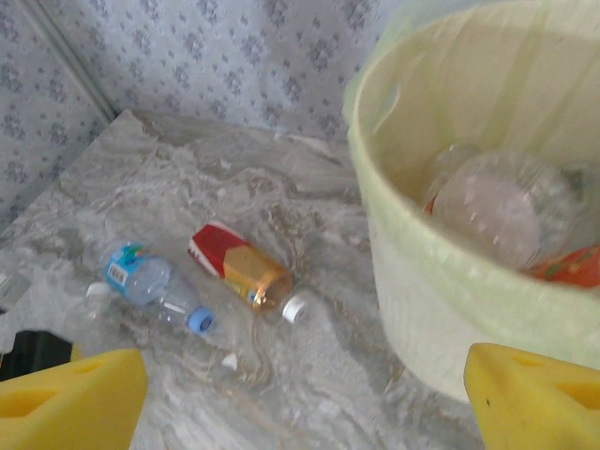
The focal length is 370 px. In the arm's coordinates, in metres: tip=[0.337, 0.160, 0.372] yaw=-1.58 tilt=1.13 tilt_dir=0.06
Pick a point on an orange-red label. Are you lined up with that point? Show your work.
Orange-red label: pixel (571, 267)
Where the gripper would land, going straight down: below the picture
Gap right in the picture ≈ 0.135 m
Gap up in the picture ≈ 0.076 m
Picture right, in the arm's axes = (cos(yaw), sin(yaw)) = (cos(-1.58), sin(-1.58)) = (-0.009, -1.000)
Picture up, in the arm's axes = (-sin(yaw), cos(yaw)) = (1.000, -0.009)
Move = gap right * picture right + gap up * picture up = 0.135 * (-0.009, -1.000) + 0.076 * (1.000, -0.009) = (0.075, -0.136) m
New position = tip + move = (0.337, 0.160) + (0.075, -0.136) = (0.412, 0.024) m
Distance to move = sqrt(0.075^2 + (-0.136)^2) = 0.155 m
Lined up (within 0.02 m)? 0.155 >= 0.02, so no
